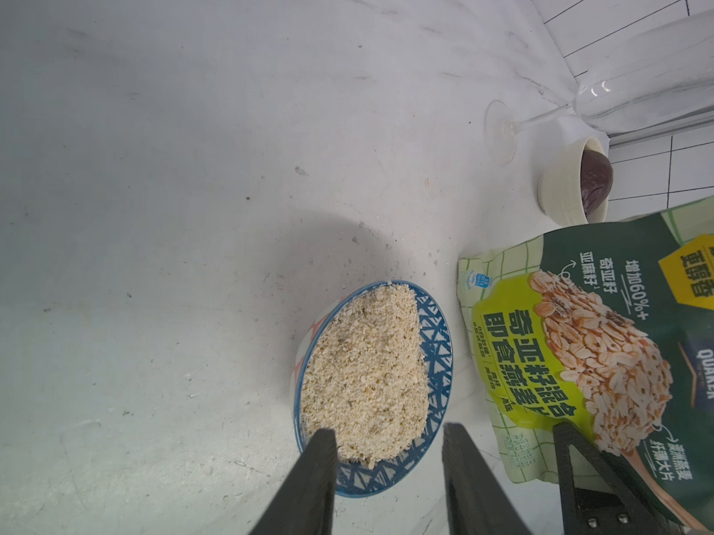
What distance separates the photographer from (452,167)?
297 millimetres

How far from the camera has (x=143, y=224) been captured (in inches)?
6.09

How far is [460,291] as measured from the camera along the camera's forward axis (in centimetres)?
29.0

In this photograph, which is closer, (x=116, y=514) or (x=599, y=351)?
(x=116, y=514)

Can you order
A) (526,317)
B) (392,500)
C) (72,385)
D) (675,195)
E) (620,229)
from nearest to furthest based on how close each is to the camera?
(72,385)
(620,229)
(526,317)
(392,500)
(675,195)

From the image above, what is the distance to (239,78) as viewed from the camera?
0.178 metres

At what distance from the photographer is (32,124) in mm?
132

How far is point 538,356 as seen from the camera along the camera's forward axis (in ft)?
0.718

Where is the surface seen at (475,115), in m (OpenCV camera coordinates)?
(0.130, -0.155, 0.318)

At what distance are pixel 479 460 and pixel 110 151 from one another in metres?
0.189

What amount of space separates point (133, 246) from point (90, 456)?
0.306 feet

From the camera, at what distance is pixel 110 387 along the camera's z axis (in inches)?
5.88

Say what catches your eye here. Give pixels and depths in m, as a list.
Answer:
- breakfast bowl (437, 351): 0.216 m
- oats (366, 371): 0.169 m

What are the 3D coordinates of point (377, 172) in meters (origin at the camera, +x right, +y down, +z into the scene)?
(0.017, -0.072, 0.240)

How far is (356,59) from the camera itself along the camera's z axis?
0.741ft

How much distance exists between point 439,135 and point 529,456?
279mm

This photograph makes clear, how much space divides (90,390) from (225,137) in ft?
0.443

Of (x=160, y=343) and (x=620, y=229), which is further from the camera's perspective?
(x=620, y=229)
